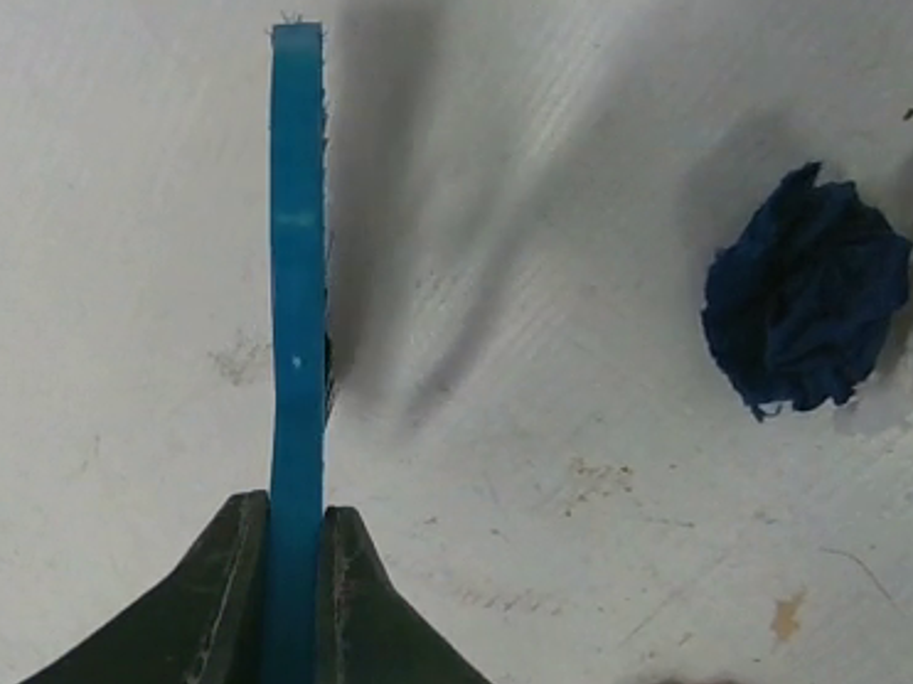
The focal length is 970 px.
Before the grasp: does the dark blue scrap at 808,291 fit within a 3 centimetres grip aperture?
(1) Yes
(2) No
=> 2
